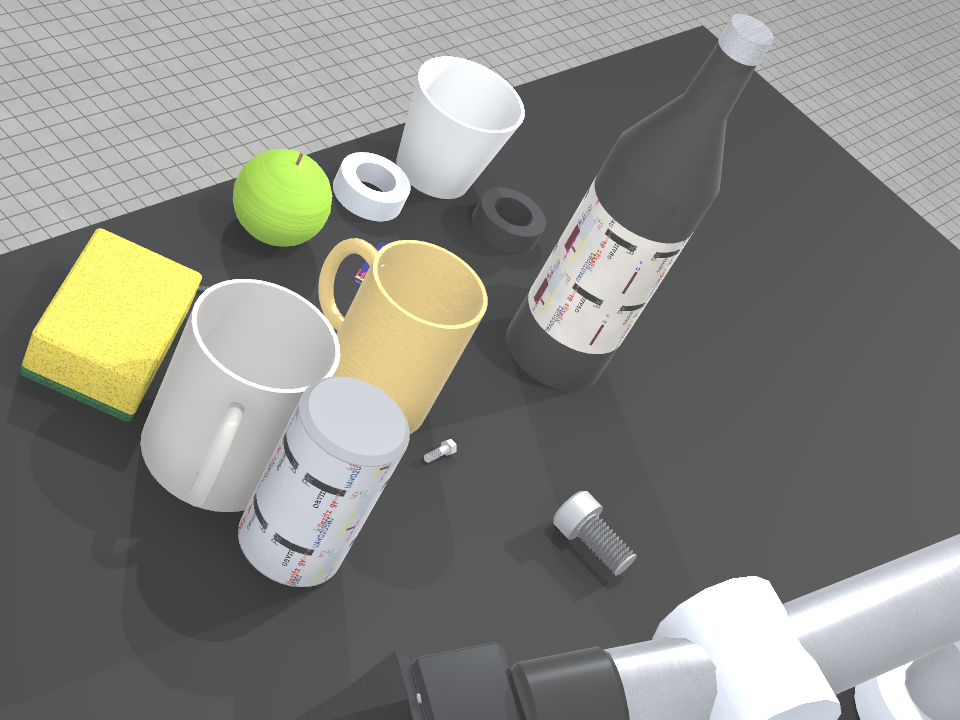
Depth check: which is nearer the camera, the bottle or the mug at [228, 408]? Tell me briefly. Pretty sure it's the mug.
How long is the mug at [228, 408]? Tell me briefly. It's about 14.0 cm long.
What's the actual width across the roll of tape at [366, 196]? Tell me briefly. That'd be about 5.4 cm.
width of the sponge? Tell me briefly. 7.6 cm or so.
